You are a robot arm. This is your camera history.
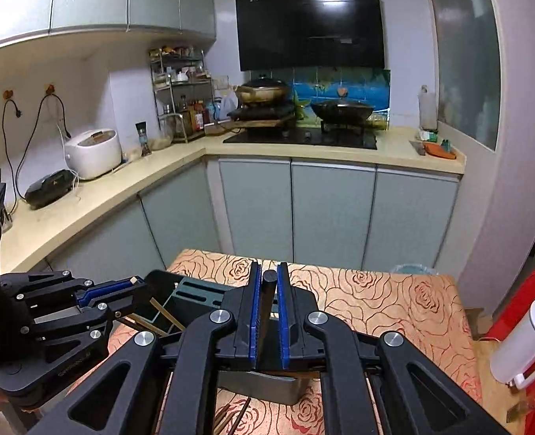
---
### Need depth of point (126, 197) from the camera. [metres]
I'd estimate 0.754 m.

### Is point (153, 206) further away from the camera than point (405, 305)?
Yes

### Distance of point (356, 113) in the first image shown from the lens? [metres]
Looks like 0.987 m.

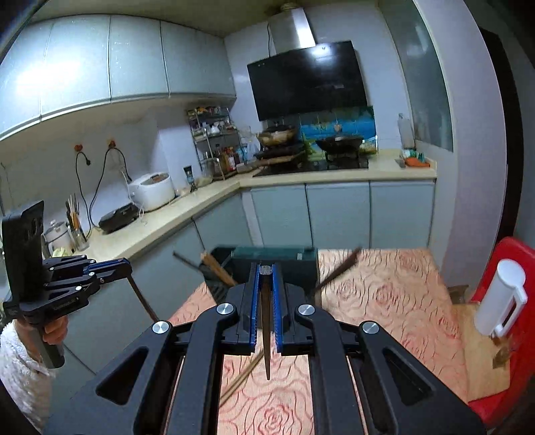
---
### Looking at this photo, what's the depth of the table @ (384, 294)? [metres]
Somewhere near 0.383 m.

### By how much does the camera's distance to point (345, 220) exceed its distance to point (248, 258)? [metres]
I'd say 0.758 m.

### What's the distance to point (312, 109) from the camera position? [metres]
The depth is 1.307 m.

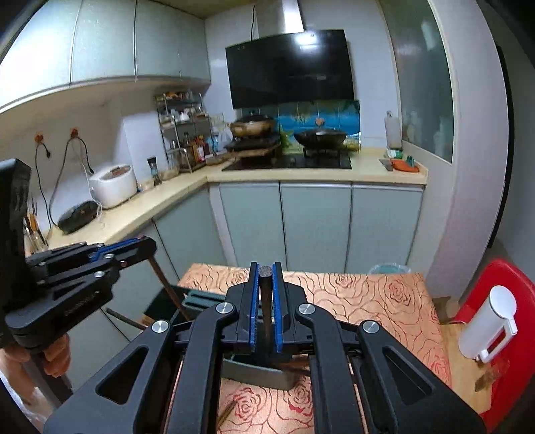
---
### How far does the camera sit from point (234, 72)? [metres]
1.180 m from the camera.

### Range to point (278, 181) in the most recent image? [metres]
That's 1.033 m.

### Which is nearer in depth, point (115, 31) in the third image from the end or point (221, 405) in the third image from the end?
That's point (221, 405) in the third image from the end.

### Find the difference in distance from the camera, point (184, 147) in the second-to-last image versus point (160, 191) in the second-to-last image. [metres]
It's 0.257 m farther away.

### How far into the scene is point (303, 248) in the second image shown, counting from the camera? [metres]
That's 0.344 m.

